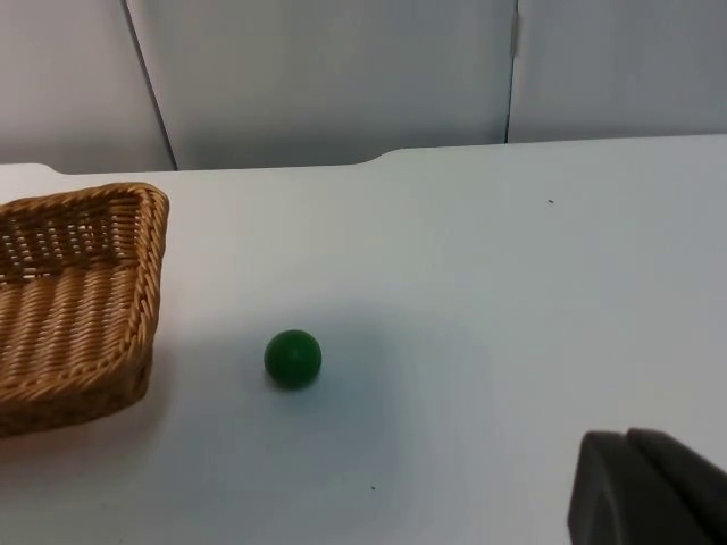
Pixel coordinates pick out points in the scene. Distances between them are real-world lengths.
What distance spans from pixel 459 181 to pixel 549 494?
38.2 centimetres

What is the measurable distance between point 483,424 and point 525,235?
0.757ft

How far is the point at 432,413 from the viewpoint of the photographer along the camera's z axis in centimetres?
51.3

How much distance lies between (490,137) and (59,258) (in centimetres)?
50.2

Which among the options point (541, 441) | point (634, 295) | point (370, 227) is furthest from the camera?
point (370, 227)

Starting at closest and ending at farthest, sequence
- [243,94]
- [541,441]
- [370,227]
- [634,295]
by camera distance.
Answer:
[541,441]
[634,295]
[370,227]
[243,94]

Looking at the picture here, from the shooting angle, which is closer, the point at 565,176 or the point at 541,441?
the point at 541,441

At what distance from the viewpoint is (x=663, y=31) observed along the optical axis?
739mm

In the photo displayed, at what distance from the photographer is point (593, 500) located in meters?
0.110

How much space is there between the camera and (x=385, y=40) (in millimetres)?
759

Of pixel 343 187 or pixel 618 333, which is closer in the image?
pixel 618 333

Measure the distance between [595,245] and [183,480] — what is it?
0.414 metres

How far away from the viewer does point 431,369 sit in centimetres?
54.5

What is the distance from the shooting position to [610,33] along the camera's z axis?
744 millimetres

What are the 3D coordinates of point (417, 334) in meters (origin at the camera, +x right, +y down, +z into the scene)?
(0.046, 0.035, 0.576)

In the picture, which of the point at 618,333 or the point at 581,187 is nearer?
the point at 618,333

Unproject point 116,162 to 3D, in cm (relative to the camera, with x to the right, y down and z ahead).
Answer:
(-31.3, -16.5, 88.7)

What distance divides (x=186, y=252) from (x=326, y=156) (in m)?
0.257

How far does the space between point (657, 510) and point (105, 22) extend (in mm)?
807

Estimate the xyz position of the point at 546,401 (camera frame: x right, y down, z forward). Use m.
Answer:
(0.136, 0.081, 0.514)

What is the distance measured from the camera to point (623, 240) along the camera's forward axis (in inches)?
25.46

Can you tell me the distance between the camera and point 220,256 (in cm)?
67.8

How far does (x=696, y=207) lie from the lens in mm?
675
